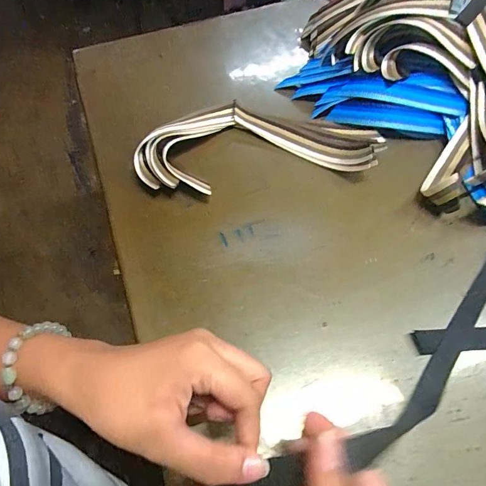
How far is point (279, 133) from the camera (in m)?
0.39
